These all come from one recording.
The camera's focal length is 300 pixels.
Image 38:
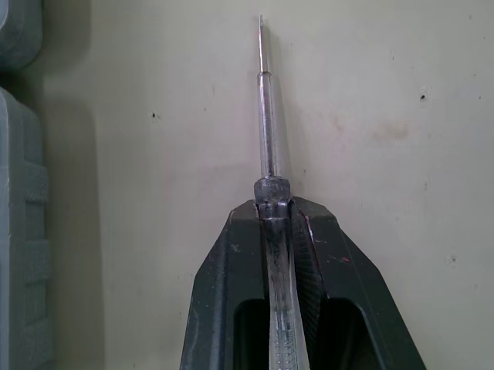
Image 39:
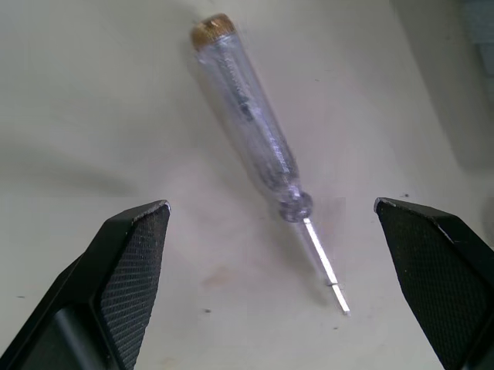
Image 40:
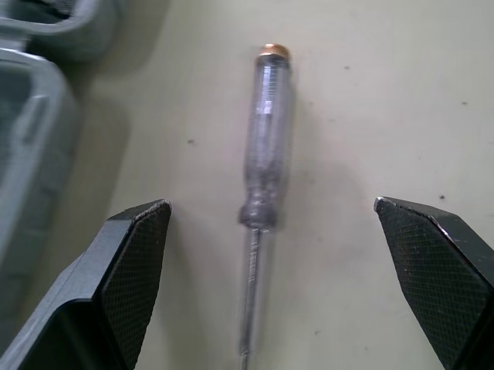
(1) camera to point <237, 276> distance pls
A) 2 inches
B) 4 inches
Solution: B
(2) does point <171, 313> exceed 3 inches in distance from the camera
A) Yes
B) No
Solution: A
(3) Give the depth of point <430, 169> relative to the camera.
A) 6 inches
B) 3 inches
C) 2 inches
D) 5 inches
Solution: D
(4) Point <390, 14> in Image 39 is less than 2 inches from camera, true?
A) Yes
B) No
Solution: B
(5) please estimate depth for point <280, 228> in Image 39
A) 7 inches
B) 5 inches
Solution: B
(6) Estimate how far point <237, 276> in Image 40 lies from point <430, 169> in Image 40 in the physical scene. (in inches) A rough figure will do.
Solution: 3 inches
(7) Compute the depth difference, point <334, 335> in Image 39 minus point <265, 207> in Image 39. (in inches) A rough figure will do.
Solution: 1 inch
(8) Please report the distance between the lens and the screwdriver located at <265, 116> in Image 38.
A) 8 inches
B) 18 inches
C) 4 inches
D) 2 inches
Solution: C
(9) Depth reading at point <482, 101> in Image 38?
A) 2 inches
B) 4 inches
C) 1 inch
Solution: B
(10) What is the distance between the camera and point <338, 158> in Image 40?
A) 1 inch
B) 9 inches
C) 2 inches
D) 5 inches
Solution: D
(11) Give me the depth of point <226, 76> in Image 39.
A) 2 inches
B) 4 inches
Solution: B
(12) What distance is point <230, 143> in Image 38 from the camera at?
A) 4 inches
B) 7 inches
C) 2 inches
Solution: A
